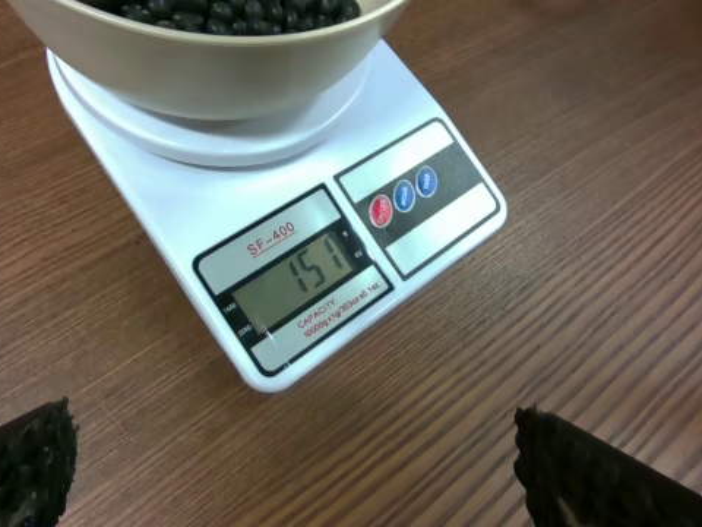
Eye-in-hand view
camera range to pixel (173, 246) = 7.1 in
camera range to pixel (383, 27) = 6.0 in
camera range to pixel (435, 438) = 8.3 in
